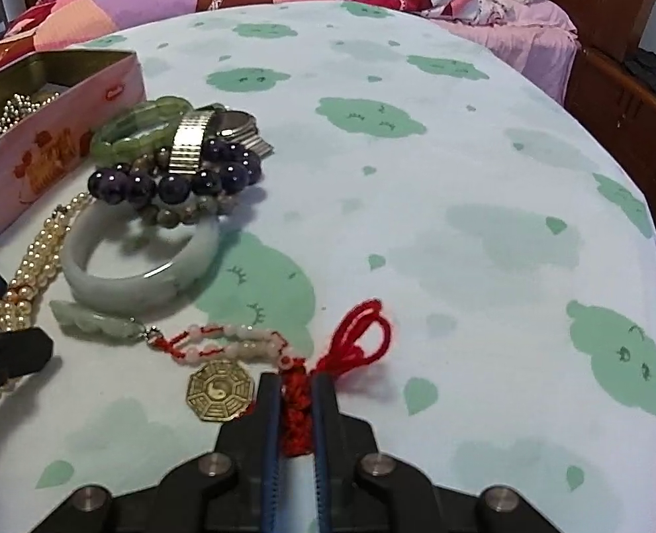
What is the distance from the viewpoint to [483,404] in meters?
0.12

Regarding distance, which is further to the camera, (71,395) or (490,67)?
(490,67)

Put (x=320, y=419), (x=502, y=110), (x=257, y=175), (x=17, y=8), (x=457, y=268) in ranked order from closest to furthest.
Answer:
(x=320, y=419), (x=457, y=268), (x=257, y=175), (x=502, y=110), (x=17, y=8)

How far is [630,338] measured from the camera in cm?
13.4

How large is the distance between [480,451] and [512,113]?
24.4cm

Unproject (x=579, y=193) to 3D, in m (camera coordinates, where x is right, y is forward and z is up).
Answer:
(0.147, 0.201, 0.043)

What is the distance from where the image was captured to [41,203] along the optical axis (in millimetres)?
189

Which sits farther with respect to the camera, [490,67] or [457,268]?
[490,67]

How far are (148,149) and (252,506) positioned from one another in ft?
0.65

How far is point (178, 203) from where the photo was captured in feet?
0.52

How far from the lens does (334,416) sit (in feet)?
0.33

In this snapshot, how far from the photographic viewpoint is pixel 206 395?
125mm

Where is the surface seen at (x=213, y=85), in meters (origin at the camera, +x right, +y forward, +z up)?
(-0.085, 0.280, 0.139)

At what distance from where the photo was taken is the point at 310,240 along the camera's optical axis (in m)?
0.18

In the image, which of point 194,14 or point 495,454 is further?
point 194,14

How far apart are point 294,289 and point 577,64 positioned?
57.98 inches

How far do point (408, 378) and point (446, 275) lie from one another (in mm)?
51

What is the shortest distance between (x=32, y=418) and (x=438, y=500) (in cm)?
13.5

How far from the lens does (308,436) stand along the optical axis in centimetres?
11.3

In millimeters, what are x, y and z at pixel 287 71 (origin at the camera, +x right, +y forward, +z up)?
(-29, 293, 154)

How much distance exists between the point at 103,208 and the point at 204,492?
0.15 metres

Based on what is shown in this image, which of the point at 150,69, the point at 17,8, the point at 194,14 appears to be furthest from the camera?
the point at 17,8

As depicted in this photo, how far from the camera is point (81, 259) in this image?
16.0cm
